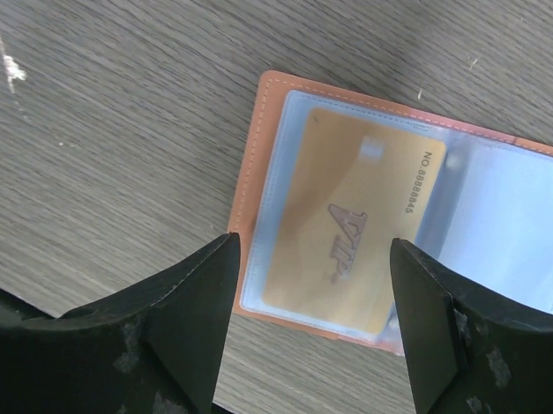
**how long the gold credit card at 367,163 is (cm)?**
8.5

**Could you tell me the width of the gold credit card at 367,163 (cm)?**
5.3

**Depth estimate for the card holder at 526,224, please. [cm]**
15.0

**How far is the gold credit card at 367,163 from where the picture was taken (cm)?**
14.9

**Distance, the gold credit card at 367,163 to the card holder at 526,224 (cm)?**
6.8

